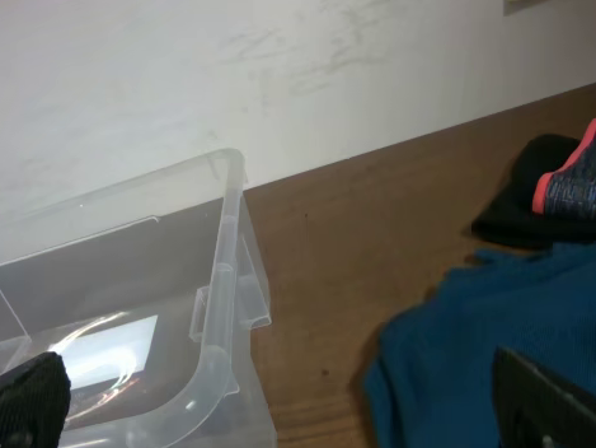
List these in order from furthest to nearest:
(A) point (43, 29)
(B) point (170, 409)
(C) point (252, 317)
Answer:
(A) point (43, 29), (C) point (252, 317), (B) point (170, 409)

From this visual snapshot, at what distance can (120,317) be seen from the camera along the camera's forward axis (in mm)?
427

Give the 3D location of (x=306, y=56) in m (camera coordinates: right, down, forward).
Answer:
(0.011, -0.226, 0.559)

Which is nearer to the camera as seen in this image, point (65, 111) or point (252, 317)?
point (252, 317)

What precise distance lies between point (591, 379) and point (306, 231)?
0.312 meters

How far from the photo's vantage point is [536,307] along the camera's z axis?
246 mm

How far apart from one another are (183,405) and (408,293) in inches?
9.78

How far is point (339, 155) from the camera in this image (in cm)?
63.1

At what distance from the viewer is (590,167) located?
0.356 meters

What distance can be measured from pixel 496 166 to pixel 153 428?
469 mm

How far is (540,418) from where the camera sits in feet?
0.270

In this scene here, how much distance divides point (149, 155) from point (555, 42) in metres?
0.590

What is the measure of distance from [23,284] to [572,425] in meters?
0.477

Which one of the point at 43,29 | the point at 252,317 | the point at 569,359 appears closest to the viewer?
the point at 569,359

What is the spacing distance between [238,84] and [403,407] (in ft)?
1.537

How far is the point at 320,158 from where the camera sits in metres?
0.628

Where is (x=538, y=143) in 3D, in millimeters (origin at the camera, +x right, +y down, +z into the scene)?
(250, -84, 449)

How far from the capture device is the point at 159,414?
141mm

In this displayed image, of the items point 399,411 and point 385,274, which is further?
point 385,274

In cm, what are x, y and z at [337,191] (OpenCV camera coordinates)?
(5.0, -4.2, 54.4)

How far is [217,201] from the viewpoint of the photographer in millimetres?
391

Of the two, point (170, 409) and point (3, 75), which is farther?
point (3, 75)

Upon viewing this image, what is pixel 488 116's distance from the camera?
0.619 meters
